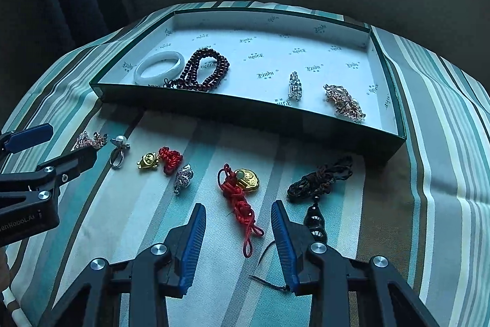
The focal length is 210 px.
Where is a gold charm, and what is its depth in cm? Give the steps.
Location: (248, 181)
Edge pixels: (237, 181), (257, 178)
Apparent size = √((257 - 237)² + (181 - 178)²) = 20 px
Physical size ≈ 1.5 cm
Depth = focal length · physical size / apparent size = 210 · 1.5 / 20 = 15.8 cm
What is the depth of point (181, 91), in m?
0.166
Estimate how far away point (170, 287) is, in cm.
6.3
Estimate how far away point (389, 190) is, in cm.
13.9
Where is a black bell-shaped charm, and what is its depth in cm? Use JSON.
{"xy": [314, 220], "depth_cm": 12.5}
